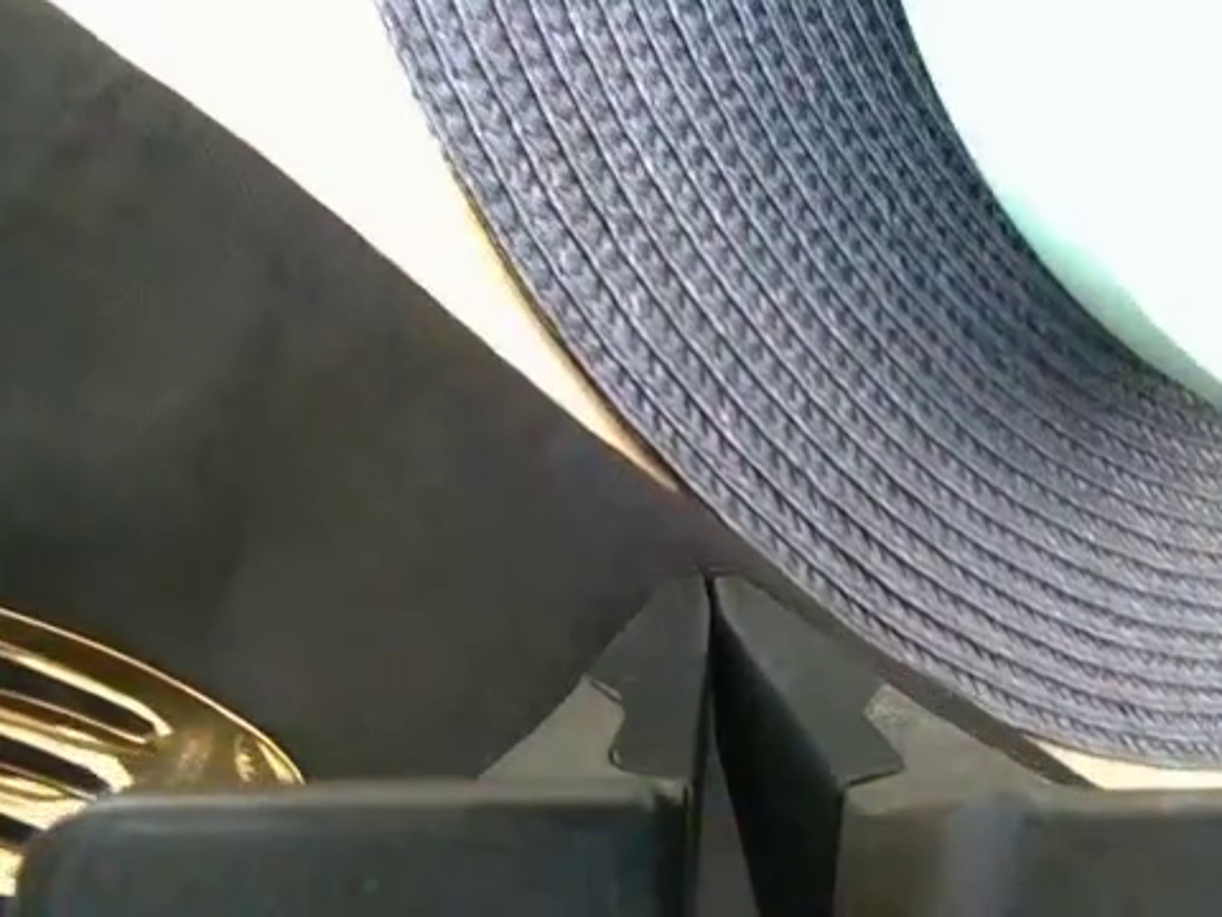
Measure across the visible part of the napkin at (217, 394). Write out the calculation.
Actual size: about 5.2 cm
Edge pixels: (53, 622), (342, 224)
Size in the image = sqrt((342 - 53)^2 + (622 - 224)^2) = 492 px
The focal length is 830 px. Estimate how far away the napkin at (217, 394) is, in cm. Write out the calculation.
Distance from the camera = focal length * actual size / size in the image = 830 * 5.2 / 492 = 8.8 cm
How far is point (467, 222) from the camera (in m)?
0.108
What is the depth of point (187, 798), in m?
0.034
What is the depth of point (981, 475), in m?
0.138
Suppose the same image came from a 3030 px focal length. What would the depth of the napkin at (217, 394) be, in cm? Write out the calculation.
Distance from the camera = focal length * actual size / size in the image = 3030 * 5.2 / 492 = 32.0 cm
